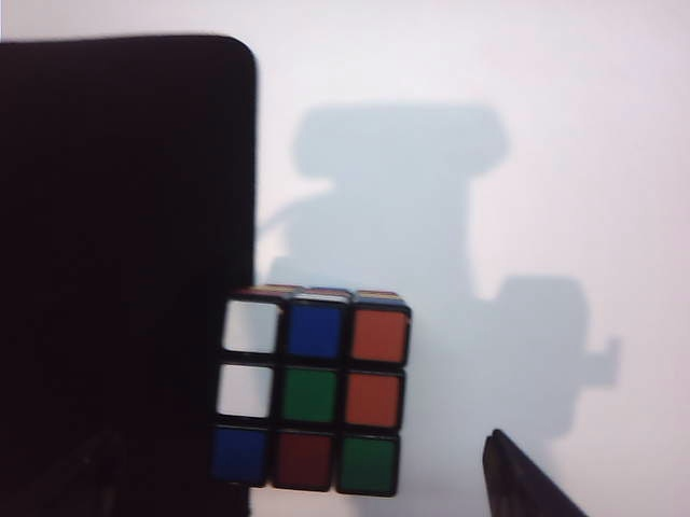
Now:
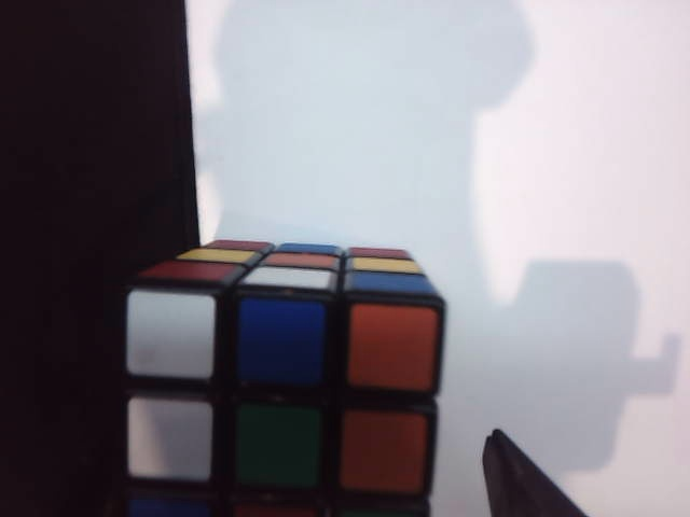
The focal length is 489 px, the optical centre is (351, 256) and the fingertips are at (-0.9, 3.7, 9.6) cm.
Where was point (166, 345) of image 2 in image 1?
[248, 332]
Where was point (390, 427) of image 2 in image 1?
[376, 384]
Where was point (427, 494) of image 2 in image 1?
[399, 430]
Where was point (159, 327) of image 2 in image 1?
[244, 322]
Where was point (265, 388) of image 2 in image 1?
[303, 359]
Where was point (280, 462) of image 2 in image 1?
[310, 405]
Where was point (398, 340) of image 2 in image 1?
[382, 331]
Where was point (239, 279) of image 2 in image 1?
[291, 297]
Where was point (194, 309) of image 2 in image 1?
[266, 312]
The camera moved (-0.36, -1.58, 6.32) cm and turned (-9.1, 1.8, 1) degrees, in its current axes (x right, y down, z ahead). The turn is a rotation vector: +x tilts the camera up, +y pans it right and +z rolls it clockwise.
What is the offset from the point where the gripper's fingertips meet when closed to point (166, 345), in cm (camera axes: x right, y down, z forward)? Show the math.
Same point in image 1: (248, 332)
Lens distortion: small
With the camera's turn undone = (248, 332) rotated by (9.1, -1.8, -1) degrees = (234, 256)
Parallax in y = 256 - 345 = -89 px
Pixels from centre = 256 - 256 = 0 px
Depth = (focal length * move down - pixels from centre * move ahead) / parallax = (489 * (-1.58) - 0 * 6.32) / (-89) = (-772.62 - 0) / (-89) = -772.62 / (-89) = 8.7 cm
Right of the camera = (x - centre x) * depth / focal length = (166 - 351) * 8.7 / 489 = -3.3 cm
Down from the camera = (y - centre y) * depth / focal length = (345 - 256) * 8.7 / 489 = 1.6 cm
Offset = (right, down, depth) - fingertips = (-3.3, 1.6, 8.7) - (-0.9, 3.7, 9.6) = (-2.4, -2.1, -0.9) cm
Is that point where the fingertips would close? no
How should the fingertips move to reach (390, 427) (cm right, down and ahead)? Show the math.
Same point in image 1: (376, 384)
Lens distortion: small
With the camera's turn undone = (376, 384) rotated by (9.1, -1.8, -1) degrees = (362, 303)
Parallax in y = 303 - 427 = -124 px
Pixels from centre = 303 - 256 = 47 px
Depth = (focal length * move down - pixels from centre * move ahead) / parallax = (489 * (-1.58) - 47 * 6.32) / (-124) = (-772.62 - 297.04) / (-124) = -1069.66 / (-124) = 8.6 cm
Right of the camera = (x - centre x) * depth / focal length = (390 - 351) * 8.6 / 489 = 0.7 cm
Down from the camera = (y - centre y) * depth / focal length = (427 - 256) * 8.6 / 489 = 3.0 cm
Offset = (right, down, depth) - fingertips = (0.7, 3.0, 8.6) - (-0.9, 3.7, 9.6) = (1.6, -0.7, -1.0) cm
Is that point where the fingertips would close? maybe
